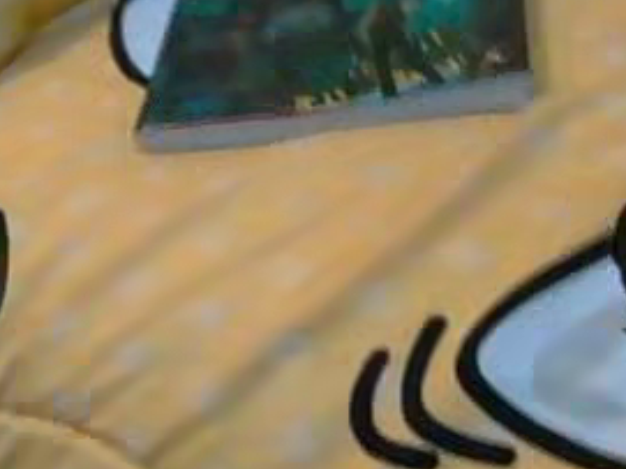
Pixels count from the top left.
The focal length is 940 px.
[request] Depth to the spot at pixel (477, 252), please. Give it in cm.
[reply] ~26 centimeters
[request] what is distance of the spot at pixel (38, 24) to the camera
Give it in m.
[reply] ~0.38 meters
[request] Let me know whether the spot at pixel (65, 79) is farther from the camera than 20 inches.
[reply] no
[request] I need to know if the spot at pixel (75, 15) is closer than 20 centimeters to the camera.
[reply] no
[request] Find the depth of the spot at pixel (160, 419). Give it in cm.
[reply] ~27 centimeters
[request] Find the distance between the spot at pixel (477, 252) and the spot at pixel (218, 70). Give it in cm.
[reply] ~13 centimeters
